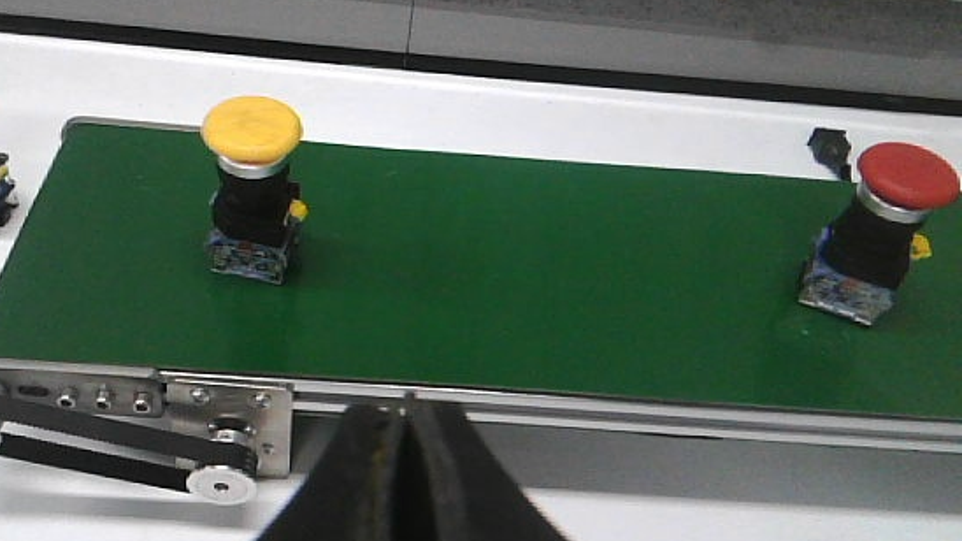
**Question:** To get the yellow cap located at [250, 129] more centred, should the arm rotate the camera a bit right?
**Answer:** No

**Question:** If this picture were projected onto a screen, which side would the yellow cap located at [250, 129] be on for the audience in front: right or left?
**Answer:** Left

